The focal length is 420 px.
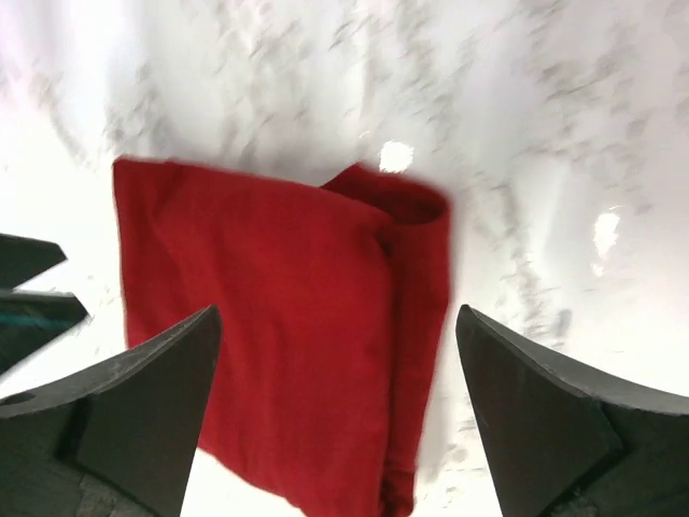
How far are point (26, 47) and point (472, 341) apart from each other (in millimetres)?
368

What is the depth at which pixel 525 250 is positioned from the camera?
0.655 feet

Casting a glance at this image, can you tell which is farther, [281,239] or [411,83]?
[281,239]

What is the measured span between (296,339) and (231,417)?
85 millimetres

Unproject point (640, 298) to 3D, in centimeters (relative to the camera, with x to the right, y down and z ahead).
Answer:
(13.2, 1.7, 18.5)

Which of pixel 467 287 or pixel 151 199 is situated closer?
pixel 467 287

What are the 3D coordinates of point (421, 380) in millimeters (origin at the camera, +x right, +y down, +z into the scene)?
(42, 64, 223)

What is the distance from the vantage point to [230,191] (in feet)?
0.751

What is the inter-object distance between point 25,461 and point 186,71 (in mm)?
243

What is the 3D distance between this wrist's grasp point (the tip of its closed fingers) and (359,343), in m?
0.076

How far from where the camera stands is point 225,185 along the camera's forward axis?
0.231m

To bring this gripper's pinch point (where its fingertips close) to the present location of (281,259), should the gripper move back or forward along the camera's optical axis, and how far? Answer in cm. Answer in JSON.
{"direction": "forward", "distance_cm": 7.3}

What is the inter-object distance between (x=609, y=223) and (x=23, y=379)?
596 mm

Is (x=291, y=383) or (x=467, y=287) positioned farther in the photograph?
(x=291, y=383)

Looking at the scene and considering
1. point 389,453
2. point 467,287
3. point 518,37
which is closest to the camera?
point 518,37

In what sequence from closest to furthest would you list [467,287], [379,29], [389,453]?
[379,29] < [467,287] < [389,453]

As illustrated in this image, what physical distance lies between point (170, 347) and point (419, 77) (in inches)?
6.34

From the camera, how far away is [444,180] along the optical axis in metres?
0.206

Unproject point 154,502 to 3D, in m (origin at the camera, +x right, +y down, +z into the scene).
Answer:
(-0.044, 0.056, 0.097)

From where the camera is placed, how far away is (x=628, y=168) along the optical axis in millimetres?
172

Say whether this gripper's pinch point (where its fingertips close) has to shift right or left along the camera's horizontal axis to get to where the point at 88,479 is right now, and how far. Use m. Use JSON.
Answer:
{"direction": "left", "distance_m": 0.042}

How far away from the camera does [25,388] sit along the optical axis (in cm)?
49.0

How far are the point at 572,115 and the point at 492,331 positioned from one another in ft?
0.373

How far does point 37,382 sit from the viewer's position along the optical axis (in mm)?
472

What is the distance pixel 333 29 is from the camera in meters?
0.206

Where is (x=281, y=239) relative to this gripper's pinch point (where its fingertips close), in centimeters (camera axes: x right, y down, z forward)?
(-3.0, -3.1, 6.9)

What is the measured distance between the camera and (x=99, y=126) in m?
0.297
